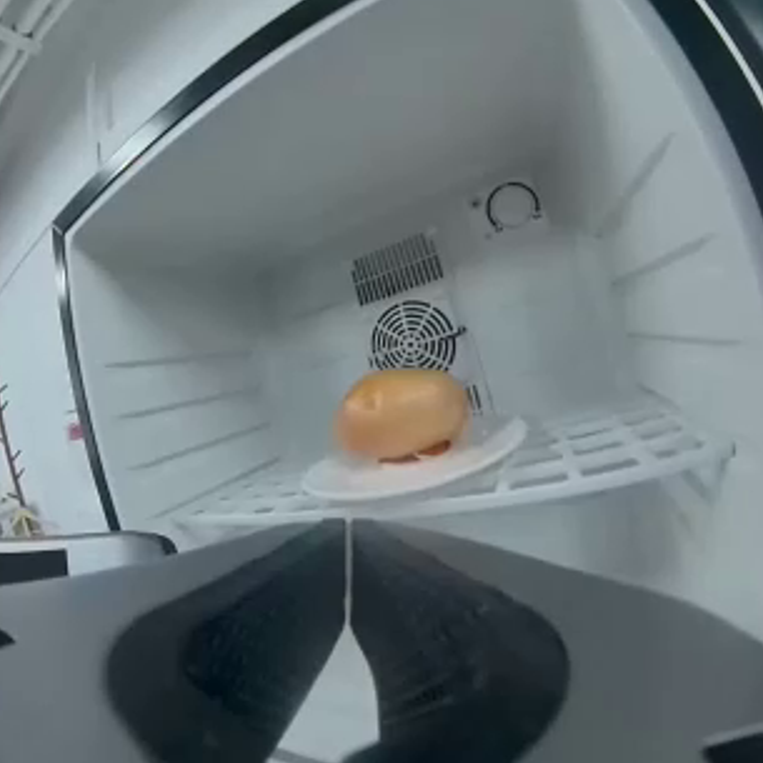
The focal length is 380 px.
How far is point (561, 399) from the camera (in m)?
0.298
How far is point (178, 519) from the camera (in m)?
0.263
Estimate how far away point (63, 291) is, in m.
0.257
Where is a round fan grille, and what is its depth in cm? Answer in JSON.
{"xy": [414, 336], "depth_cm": 34.8}
